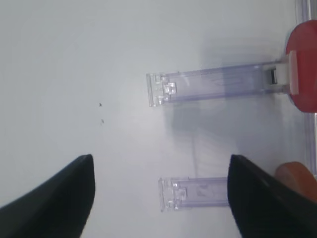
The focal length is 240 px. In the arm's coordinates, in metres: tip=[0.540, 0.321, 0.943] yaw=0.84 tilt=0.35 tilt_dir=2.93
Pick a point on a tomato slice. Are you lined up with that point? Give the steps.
Tomato slice: at (304, 64)
Spot straight below the gripper: (183, 121)
Offset right in the picture ~ 0.106 m
Offset up in the picture ~ 0.057 m
Picture right, in the arm's axes = (cos(yaw), sin(yaw)) = (cos(0.84), sin(0.84)) = (0.667, 0.745)
Picture up, in the arm's axes = (-sin(yaw), cos(yaw)) = (-0.745, 0.667)
Move = offset right * picture right + offset up * picture up = 0.106 * (0.667, 0.745) + 0.057 * (-0.745, 0.667) = (0.028, 0.117) m
New position = tip + move = (0.540, 0.321) + (0.028, 0.117) = (0.568, 0.438) m
Length of the move = sqrt(0.028**2 + 0.117**2) = 0.120 m
Lined up (within 0.02 m)? 0.120 >= 0.02, so no
